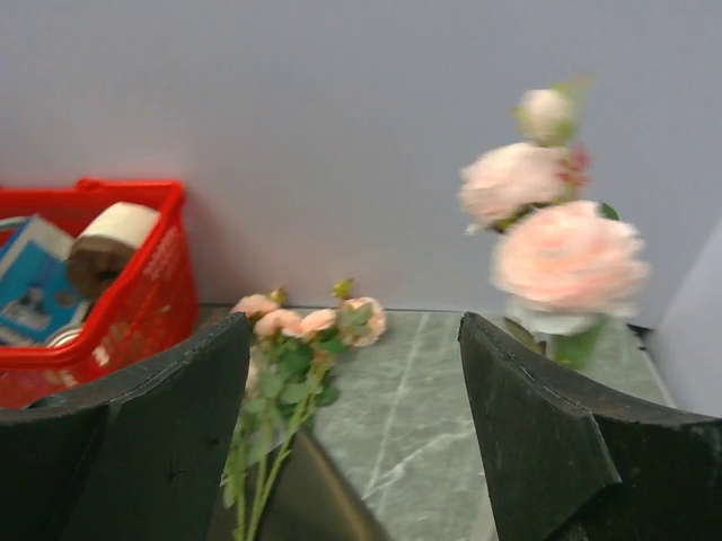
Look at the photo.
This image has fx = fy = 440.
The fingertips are 0.434 m off the tabletop.
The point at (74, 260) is 0.204 m above the tabletop.
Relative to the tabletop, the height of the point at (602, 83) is 0.379 m.
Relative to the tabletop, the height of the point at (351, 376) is 0.000 m.
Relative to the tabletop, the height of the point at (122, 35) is 0.427 m.
